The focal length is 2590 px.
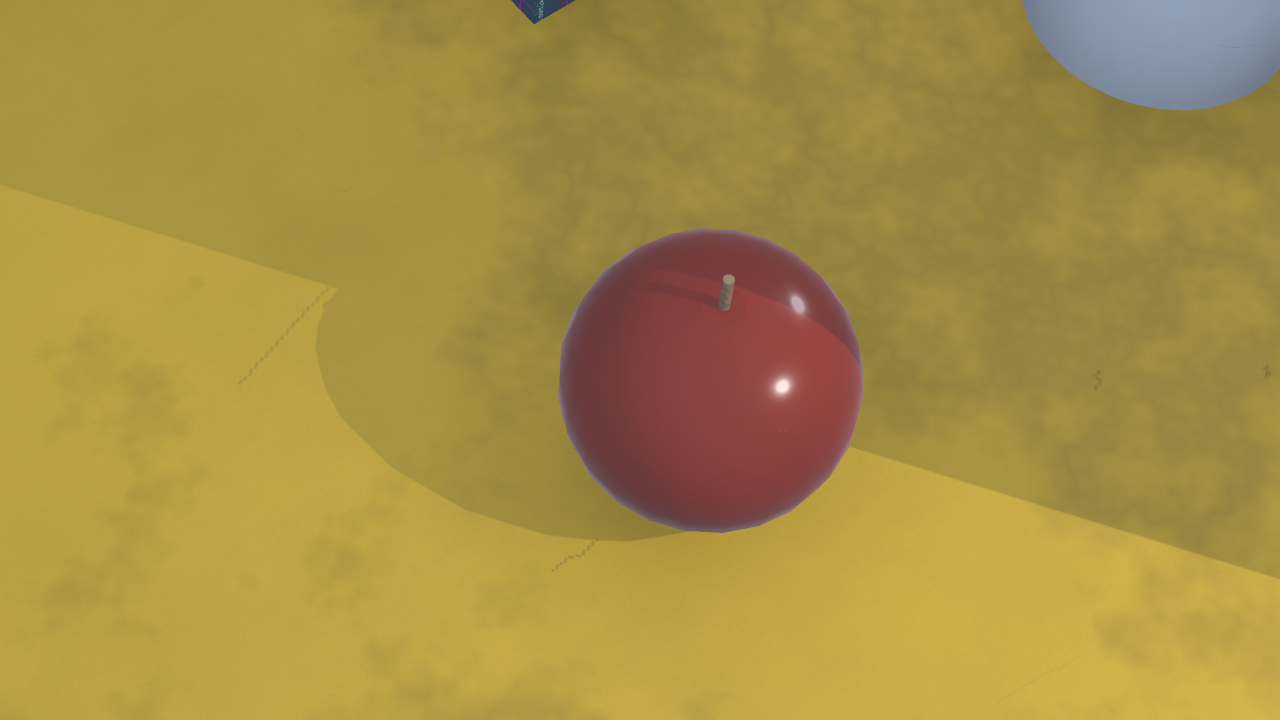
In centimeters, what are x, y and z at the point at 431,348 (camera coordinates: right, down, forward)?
(-4.8, -0.3, 60.0)

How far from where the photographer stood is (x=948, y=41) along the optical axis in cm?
65.7

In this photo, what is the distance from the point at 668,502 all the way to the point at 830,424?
3.8 cm

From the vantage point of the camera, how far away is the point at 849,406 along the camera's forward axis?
54.9 cm

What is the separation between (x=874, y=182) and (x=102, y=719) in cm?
22.5

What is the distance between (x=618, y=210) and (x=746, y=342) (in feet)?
0.32

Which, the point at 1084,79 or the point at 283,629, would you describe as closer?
the point at 283,629

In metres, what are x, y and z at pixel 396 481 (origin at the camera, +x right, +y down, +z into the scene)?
(-0.055, 0.027, 0.581)

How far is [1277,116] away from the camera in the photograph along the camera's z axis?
652 millimetres

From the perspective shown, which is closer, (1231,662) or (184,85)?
(1231,662)

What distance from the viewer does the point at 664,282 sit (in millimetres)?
543

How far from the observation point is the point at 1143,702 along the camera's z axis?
1.857 feet

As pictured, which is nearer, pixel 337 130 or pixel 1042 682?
pixel 1042 682

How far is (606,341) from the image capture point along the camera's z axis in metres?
0.54

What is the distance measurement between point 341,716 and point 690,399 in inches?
4.01

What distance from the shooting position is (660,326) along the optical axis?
0.54 m

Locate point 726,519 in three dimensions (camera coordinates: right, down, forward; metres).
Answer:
(0.018, 0.034, 0.550)

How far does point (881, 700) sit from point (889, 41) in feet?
0.59

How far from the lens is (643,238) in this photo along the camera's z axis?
62.0 centimetres

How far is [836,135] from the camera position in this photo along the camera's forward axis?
2.097ft

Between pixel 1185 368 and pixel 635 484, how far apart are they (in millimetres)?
147
